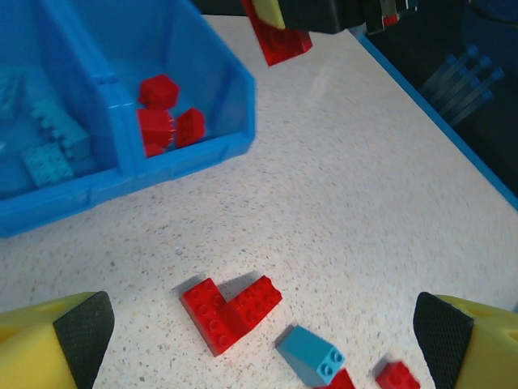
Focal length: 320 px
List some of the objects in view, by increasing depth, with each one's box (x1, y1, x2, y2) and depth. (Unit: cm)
blue plastic bin: [0, 0, 255, 237], 28.1 cm
light blue toy brick: [277, 326, 345, 387], 28.5 cm
light blue toy brick: [21, 143, 74, 188], 30.5 cm
light blue toy brick: [31, 100, 91, 160], 31.8 cm
light blue toy brick: [0, 69, 24, 122], 34.5 cm

